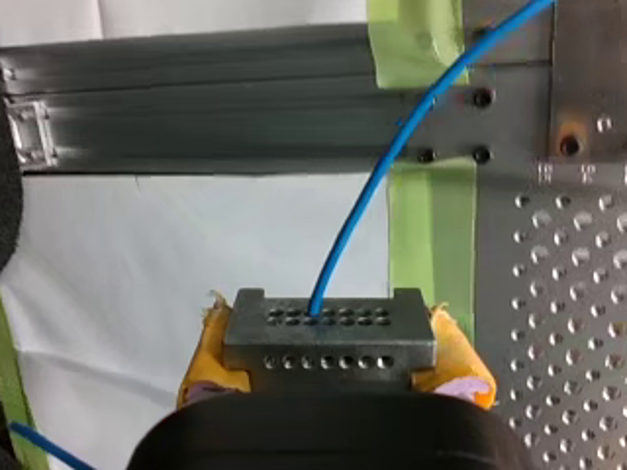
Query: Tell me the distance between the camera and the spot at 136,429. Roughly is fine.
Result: 517 mm
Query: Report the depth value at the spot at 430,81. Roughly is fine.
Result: 315 mm
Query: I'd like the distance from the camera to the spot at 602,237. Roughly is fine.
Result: 304 mm
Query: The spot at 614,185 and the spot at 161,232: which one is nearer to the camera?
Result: the spot at 614,185
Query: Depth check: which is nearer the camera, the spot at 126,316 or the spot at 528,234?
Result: the spot at 528,234
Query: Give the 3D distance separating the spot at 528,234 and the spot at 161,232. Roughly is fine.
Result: 252 mm
